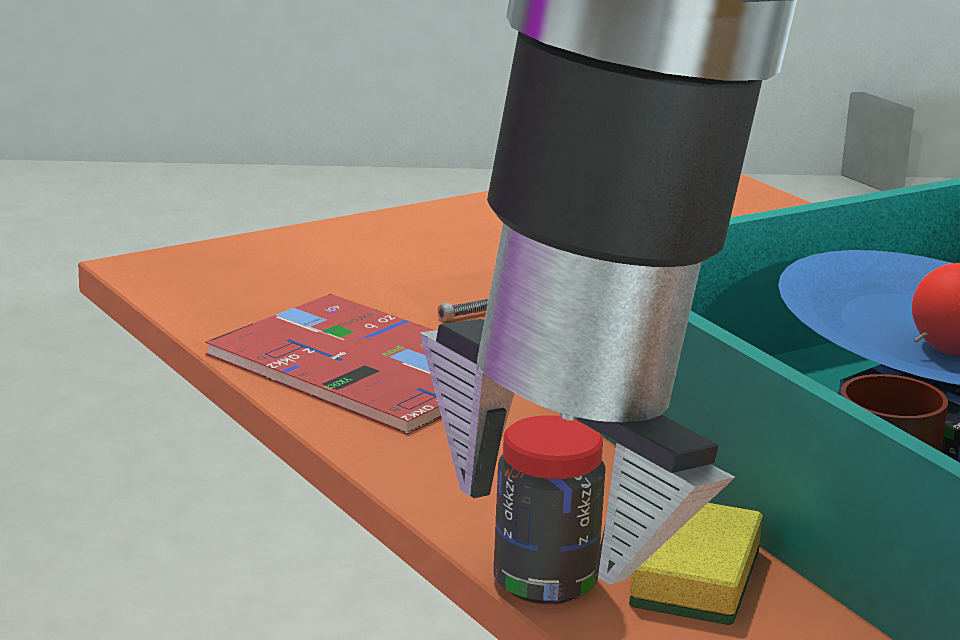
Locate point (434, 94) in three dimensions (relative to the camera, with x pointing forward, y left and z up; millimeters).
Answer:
(4401, 108, 537)

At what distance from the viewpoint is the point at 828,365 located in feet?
4.711

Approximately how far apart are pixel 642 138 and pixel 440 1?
391.8 cm

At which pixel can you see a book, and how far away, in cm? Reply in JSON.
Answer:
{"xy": [341, 359], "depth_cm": 139.4}

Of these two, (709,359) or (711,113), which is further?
(709,359)

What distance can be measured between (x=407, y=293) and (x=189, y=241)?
2.445 metres

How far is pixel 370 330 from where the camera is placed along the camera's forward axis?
57.01 inches

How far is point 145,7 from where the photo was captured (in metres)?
4.288

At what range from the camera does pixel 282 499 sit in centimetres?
286.8

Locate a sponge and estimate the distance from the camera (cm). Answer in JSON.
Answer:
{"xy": [701, 566], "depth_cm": 108.7}

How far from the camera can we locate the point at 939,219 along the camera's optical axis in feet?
4.903

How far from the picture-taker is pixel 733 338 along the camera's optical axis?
3.851 ft

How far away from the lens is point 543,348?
493mm

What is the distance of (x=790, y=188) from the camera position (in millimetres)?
4419

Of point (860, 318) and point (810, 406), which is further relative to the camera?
point (860, 318)

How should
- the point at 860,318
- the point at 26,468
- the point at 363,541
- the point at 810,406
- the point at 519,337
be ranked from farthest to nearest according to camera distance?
the point at 26,468, the point at 363,541, the point at 860,318, the point at 810,406, the point at 519,337

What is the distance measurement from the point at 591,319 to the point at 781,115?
4068 mm

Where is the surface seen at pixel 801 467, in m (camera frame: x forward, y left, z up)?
(1.120, -0.195, -0.089)

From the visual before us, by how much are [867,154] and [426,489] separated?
339.2cm
